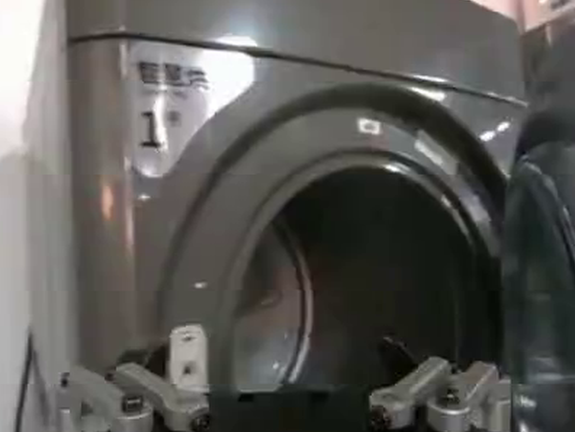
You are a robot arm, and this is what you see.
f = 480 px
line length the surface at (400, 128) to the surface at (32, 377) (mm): 855
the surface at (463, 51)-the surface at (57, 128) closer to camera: surface at (57, 128)
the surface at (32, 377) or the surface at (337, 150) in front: surface at (337, 150)
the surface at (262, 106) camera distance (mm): 494
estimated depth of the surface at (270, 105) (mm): 500
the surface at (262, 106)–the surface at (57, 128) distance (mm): 201
